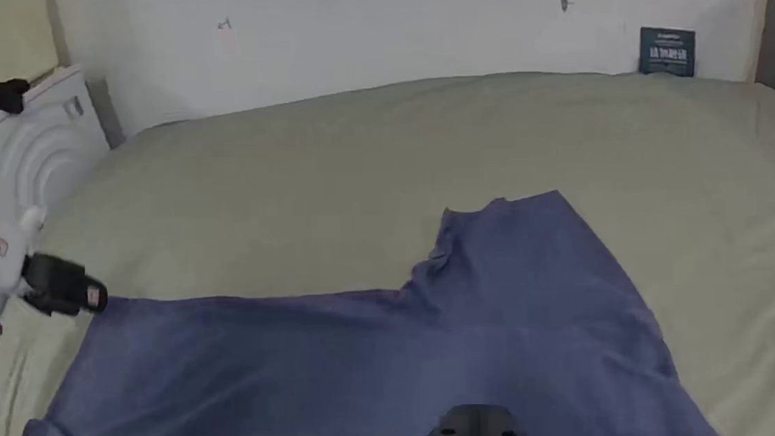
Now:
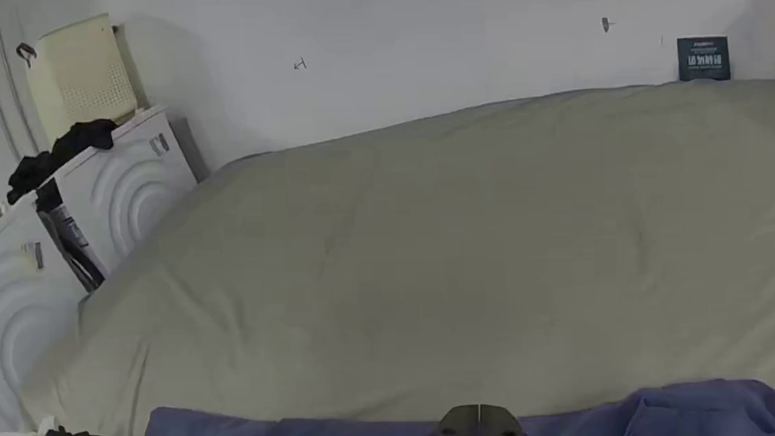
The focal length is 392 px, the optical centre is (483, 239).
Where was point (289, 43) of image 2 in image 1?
[217, 0]
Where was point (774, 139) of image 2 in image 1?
[746, 149]
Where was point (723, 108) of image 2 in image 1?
[689, 109]
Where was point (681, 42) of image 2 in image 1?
[644, 32]
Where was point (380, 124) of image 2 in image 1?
[305, 95]
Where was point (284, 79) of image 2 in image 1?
[208, 41]
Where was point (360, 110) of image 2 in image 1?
[285, 78]
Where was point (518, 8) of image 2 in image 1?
out of view
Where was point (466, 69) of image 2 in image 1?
[404, 40]
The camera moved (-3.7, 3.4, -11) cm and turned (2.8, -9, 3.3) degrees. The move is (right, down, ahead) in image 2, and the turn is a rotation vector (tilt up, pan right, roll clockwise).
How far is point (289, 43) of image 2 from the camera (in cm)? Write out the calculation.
Same point in image 1: (217, 0)
Lens distortion: too large to triangulate
Estimated depth ~ 109.4 cm
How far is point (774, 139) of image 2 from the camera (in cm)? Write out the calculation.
Same point in image 1: (746, 149)
Lens distortion: too large to triangulate
Estimated depth ~ 59.4 cm
